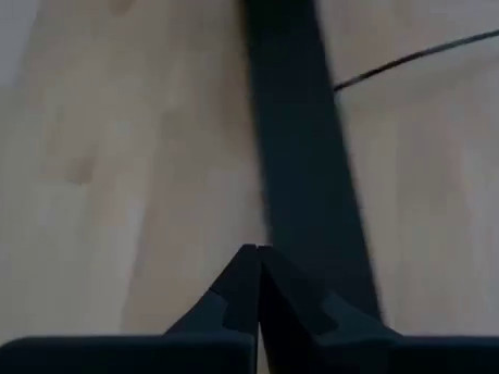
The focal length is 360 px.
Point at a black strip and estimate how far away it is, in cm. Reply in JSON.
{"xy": [315, 229], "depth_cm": 23.2}
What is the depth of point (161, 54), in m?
0.288
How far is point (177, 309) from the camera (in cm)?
23.2
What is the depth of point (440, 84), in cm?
27.0
